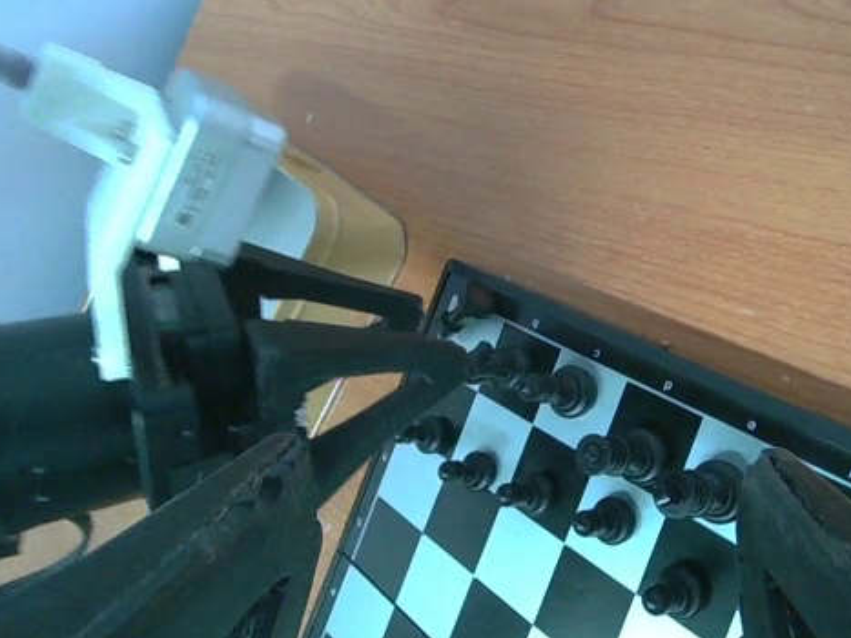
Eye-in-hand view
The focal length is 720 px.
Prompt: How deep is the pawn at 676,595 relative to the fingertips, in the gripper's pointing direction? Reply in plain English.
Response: Counting only the direction the gripper points, the pawn at 676,595 is ahead of the jaw tips by 7 centimeters.

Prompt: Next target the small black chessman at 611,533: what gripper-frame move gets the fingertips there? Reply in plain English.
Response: Reaching the small black chessman at 611,533 means the fingers travel 3 centimeters right, 13 centimeters down and 10 centimeters forward.

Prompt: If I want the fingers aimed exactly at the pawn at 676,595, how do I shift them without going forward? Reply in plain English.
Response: To aim the arm at the pawn at 676,595, jog it 5 centimeters right and 13 centimeters down.

